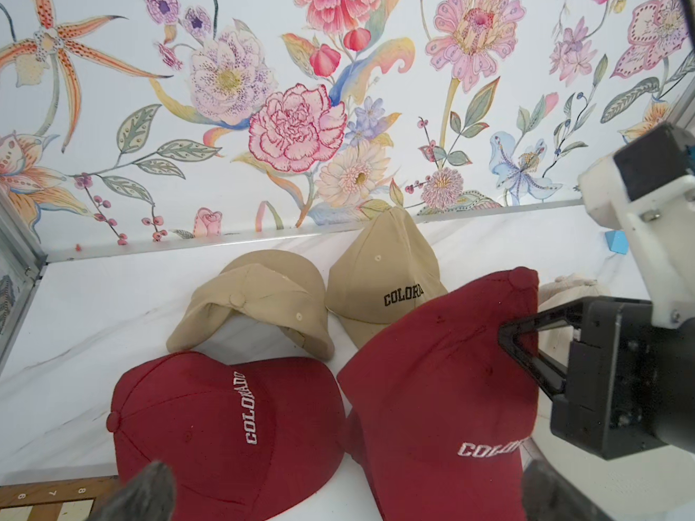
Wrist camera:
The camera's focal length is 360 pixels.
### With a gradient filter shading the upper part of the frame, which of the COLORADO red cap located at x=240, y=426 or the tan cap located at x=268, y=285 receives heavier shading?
the tan cap

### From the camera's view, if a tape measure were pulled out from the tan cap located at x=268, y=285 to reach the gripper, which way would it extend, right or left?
right

